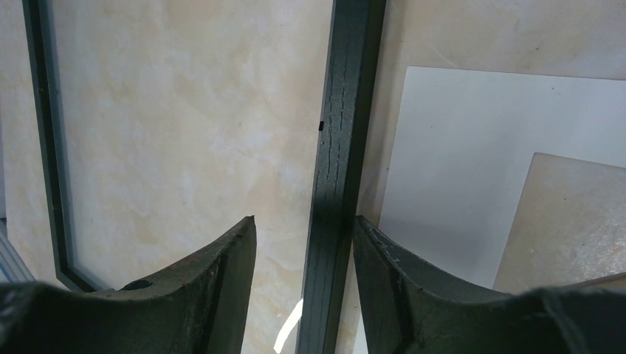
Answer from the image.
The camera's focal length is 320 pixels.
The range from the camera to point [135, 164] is 25.1 centimeters.
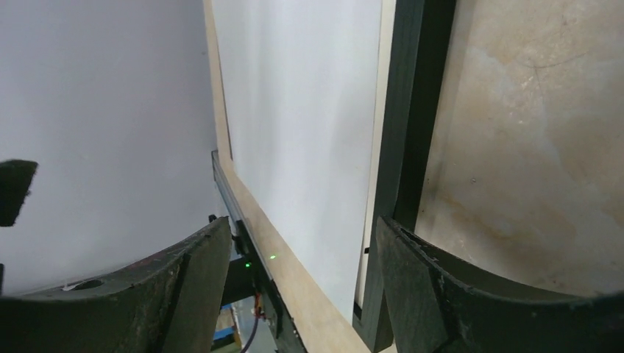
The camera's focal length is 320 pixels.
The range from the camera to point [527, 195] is 10.3 centimeters.
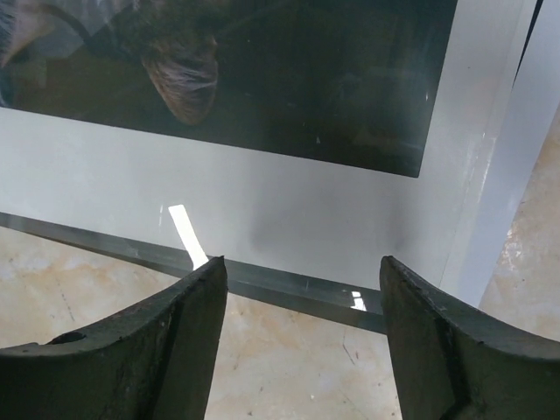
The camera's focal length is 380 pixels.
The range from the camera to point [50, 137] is 17.9 centimeters.
